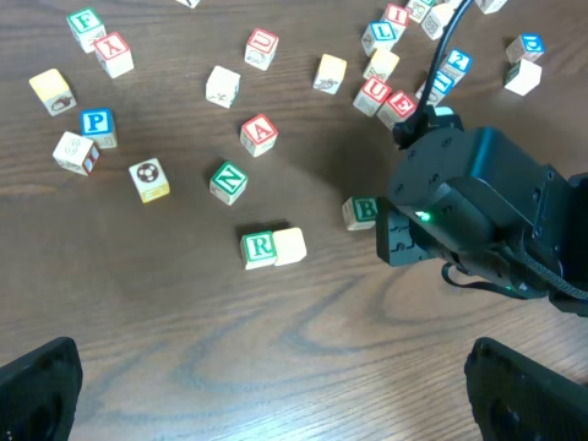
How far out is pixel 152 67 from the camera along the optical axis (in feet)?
1.503

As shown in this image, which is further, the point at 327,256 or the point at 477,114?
the point at 477,114

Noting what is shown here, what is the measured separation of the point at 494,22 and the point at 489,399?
0.674m

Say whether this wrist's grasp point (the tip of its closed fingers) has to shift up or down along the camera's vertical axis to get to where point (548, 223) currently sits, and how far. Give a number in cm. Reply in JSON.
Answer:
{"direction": "up", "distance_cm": 3.2}

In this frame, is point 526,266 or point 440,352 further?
point 440,352

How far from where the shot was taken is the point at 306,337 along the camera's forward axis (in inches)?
16.07

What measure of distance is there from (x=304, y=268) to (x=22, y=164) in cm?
31.2

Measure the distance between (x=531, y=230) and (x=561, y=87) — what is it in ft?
1.643

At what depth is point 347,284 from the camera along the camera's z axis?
435mm

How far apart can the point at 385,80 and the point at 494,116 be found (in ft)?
0.541

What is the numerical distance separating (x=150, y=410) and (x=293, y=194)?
261 millimetres

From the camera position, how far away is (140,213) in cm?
40.5

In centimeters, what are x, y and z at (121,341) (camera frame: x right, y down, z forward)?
(-16.3, 11.4, 36.5)

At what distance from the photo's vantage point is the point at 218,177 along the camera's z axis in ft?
1.327

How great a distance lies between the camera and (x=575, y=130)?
0.581 metres

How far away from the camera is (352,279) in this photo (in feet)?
1.436

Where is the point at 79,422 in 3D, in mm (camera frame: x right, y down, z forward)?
(-190, 178, 337)

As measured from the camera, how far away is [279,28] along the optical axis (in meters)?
0.518

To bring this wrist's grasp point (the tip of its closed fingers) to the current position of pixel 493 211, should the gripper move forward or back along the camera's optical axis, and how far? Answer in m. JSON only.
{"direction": "forward", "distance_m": 0.132}

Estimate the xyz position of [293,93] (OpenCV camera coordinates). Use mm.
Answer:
(-2, -156, 492)

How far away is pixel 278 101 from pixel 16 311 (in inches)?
14.04

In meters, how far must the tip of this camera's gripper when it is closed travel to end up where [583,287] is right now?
0.214

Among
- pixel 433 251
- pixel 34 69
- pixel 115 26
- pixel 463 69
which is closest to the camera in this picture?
pixel 433 251

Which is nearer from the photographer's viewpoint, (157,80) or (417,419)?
(417,419)

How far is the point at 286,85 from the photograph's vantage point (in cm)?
49.3

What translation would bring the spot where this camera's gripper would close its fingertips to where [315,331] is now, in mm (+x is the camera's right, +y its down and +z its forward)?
(28, 80, 317)

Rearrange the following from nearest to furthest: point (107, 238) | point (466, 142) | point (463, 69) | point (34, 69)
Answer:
point (466, 142) → point (107, 238) → point (34, 69) → point (463, 69)
